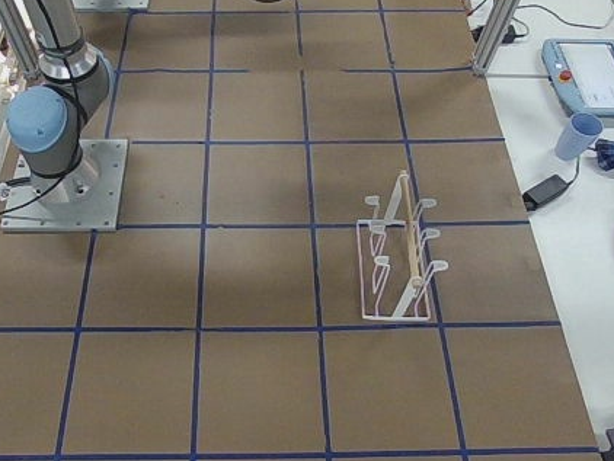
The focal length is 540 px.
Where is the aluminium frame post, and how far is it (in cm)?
(509, 0), 121.8 cm
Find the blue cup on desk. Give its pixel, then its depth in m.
(582, 128), 1.308 m
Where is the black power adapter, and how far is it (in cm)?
(552, 186), 129.9 cm
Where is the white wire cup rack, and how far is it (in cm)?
(396, 271), 111.8 cm
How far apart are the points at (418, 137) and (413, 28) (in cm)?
40.6
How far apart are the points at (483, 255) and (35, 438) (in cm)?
95.5
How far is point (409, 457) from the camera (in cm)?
94.2
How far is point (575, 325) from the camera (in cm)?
114.4
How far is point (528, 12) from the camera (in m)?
1.650
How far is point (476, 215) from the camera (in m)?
1.188
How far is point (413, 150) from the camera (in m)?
1.281
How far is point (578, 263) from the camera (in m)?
1.218
